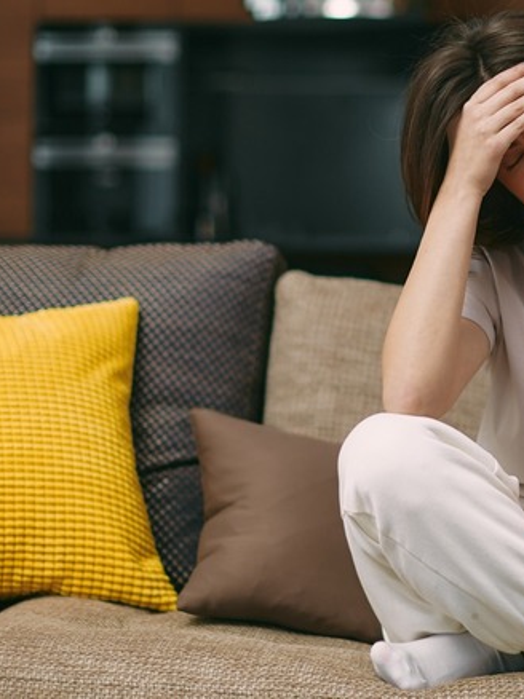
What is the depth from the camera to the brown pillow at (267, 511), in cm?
339.4
